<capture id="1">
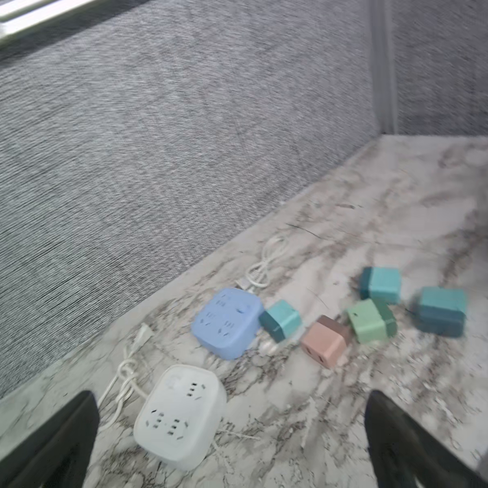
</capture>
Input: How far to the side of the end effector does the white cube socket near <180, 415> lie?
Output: left by 53 mm
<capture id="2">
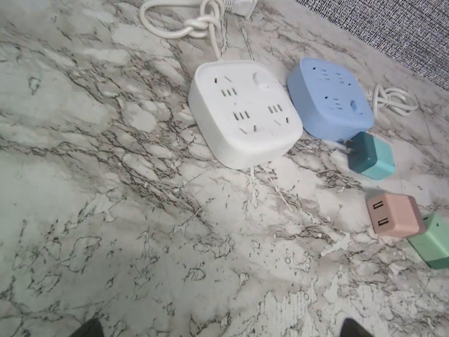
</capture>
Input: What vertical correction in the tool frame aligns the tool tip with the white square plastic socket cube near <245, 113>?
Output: up by 51 mm
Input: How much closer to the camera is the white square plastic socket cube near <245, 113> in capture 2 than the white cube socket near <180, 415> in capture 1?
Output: 99 mm
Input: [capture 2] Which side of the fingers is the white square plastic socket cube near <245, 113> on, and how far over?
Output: right by 26 mm
